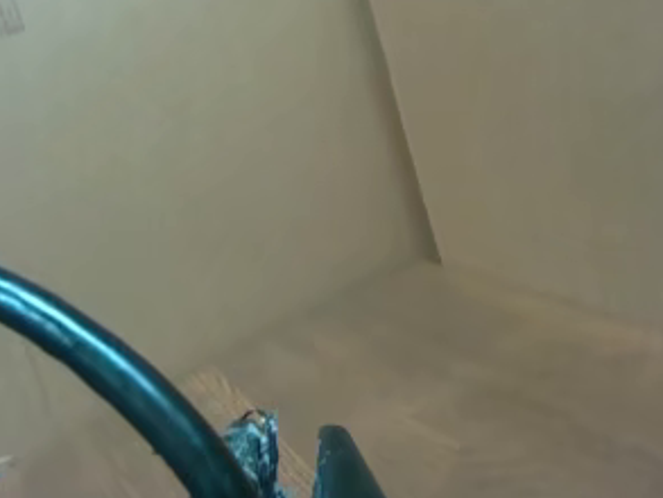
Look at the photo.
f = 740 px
the surface at 229,293 camera range ... 1120 millimeters
nearer item, the surface at 492,392 vs the surface at 428,175 ... The surface at 492,392
the surface at 254,177 z distance from camera ... 1106 millimeters
depth to the surface at 374,306 ... 1122 millimeters
distance from camera to the surface at 295,39 ... 1098 millimeters
distance between the surface at 229,293 and the surface at 207,53 ... 359 millimeters
the surface at 207,53 distance from lens ... 1042 millimeters
